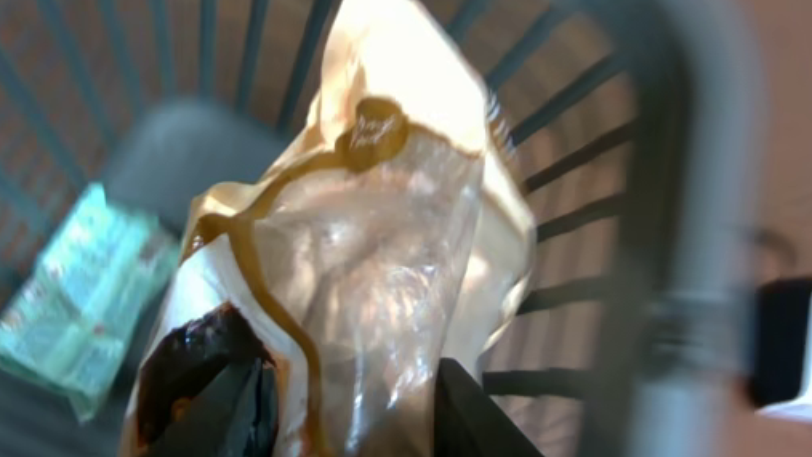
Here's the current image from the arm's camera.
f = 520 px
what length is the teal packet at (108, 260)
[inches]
It comes to about 4.7 inches.
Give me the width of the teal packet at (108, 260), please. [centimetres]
Close to 7.2 centimetres.
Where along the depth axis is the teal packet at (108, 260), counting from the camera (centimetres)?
Somewhere near 33.3 centimetres.
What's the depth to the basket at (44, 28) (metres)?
Roughly 0.239 metres from the viewpoint.
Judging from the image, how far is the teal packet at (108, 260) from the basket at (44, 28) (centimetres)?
Close to 15.2 centimetres.
